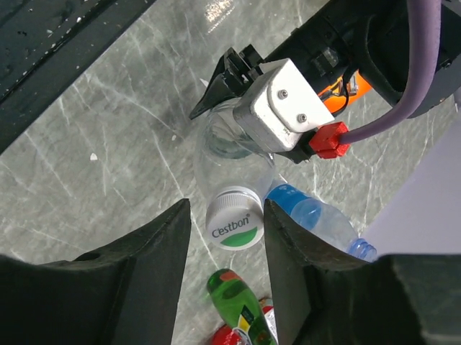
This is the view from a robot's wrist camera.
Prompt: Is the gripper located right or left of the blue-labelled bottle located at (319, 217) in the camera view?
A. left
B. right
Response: A

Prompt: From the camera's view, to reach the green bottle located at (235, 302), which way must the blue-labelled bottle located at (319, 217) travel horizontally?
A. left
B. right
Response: A

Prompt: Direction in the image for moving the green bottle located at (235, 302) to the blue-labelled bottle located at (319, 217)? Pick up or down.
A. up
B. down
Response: A

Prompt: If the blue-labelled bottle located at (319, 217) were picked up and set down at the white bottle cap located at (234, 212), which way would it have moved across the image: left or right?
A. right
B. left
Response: B

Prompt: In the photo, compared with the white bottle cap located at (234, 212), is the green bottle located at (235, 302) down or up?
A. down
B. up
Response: A

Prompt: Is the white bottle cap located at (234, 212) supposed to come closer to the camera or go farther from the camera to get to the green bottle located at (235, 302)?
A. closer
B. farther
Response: B

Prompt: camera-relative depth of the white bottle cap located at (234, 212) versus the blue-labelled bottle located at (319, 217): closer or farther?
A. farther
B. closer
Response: B

